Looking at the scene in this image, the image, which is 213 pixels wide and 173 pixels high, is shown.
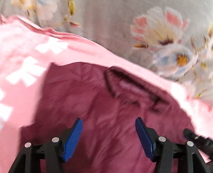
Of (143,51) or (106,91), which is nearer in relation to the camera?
(106,91)

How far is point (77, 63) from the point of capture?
25.9cm

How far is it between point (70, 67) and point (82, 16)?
20.1 centimetres

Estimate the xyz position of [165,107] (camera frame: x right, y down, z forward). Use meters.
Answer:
(0.183, 0.063, 0.277)

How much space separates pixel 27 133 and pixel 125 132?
179 millimetres

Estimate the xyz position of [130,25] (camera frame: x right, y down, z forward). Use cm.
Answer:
(7.8, -20.1, 29.0)

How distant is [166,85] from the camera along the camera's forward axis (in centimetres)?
39.5

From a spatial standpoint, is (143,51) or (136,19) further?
(143,51)

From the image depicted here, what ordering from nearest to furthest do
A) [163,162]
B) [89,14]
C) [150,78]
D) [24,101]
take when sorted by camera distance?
[163,162] → [24,101] → [89,14] → [150,78]

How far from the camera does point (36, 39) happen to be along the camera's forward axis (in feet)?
0.905

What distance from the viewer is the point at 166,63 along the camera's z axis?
0.376 m

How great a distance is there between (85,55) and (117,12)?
179 mm

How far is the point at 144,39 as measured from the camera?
318 mm

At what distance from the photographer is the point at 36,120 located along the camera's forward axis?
0.134m

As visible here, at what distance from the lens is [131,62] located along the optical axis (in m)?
0.415

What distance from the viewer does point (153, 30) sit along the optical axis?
0.924 ft

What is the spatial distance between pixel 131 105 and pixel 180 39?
0.304 m
